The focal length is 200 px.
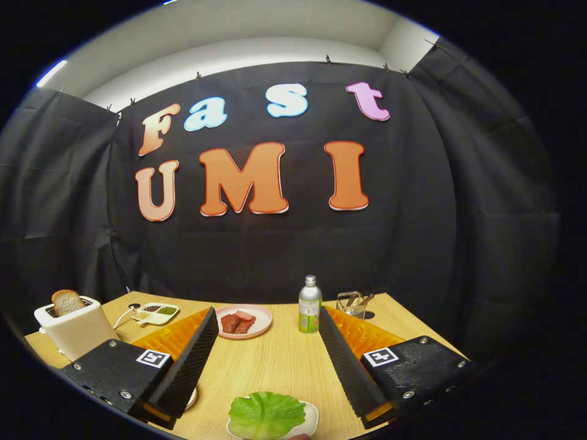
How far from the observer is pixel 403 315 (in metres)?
0.48

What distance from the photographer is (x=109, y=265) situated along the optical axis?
0.79 metres

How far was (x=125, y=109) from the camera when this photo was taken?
2.884 feet

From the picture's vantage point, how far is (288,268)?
2.530 feet

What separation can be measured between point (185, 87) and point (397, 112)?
119.8cm

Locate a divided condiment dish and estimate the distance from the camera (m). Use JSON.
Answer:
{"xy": [155, 312], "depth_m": 0.499}

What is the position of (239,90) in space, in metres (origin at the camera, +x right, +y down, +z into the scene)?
(-0.247, -0.761, 0.790)

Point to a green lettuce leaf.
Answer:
(265, 414)

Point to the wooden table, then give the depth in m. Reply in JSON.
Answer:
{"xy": [270, 366], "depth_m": 0.319}

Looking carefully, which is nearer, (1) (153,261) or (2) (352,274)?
(2) (352,274)

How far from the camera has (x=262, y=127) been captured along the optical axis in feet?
2.56

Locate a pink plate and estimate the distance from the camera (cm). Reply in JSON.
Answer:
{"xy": [260, 329], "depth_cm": 47.9}

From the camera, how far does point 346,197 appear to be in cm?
75.8

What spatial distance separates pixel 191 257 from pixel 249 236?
31.1cm

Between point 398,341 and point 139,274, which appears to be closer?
point 398,341

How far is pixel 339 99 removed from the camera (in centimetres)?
75.6

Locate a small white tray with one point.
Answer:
(311,418)

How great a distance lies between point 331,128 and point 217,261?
0.82 metres

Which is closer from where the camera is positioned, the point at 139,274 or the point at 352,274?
the point at 352,274

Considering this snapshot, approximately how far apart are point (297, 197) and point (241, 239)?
292mm

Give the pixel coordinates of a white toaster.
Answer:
(76, 333)

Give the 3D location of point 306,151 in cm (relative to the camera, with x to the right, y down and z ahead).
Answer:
(5.8, -31.4, 76.4)

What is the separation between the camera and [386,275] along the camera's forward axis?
754 mm
